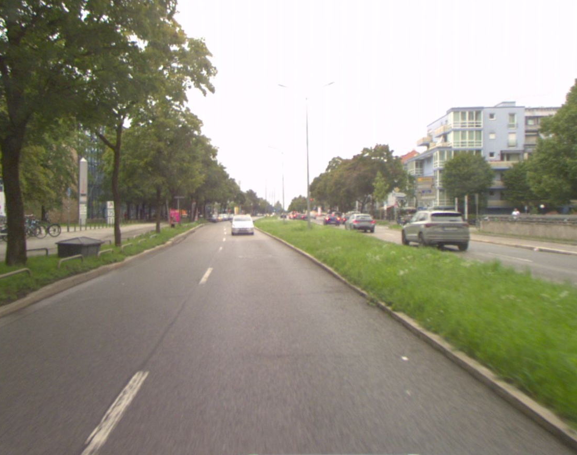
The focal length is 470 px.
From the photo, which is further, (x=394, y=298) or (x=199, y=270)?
(x=199, y=270)

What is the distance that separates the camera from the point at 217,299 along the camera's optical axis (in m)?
9.23

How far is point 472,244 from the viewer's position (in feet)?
60.1

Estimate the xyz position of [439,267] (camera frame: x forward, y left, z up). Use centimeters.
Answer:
(915, -278, -75)

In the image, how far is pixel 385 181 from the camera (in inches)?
3112

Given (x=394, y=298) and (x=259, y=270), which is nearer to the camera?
(x=394, y=298)

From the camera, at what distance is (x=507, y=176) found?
66.8 metres

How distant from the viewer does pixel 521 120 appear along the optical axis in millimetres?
69680

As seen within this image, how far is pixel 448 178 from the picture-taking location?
66358mm

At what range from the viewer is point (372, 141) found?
78227 mm

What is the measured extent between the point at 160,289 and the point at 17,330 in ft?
12.1

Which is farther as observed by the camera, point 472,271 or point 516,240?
point 516,240

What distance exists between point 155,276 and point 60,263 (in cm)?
329

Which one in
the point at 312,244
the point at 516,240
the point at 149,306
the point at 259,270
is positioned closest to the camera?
the point at 149,306

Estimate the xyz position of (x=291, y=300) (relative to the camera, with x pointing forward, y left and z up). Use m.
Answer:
(8.46, -0.01, -1.29)

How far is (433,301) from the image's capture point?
6501mm

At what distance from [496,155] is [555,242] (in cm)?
5146

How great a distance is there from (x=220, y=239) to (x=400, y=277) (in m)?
22.8

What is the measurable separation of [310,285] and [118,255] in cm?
1008

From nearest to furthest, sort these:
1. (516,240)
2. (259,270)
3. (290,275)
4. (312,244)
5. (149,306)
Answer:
(149,306), (290,275), (259,270), (312,244), (516,240)

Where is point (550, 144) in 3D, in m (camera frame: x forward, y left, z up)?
(49.97, -26.23, 8.41)

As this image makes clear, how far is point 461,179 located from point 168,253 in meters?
53.6

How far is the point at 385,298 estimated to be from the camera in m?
7.58
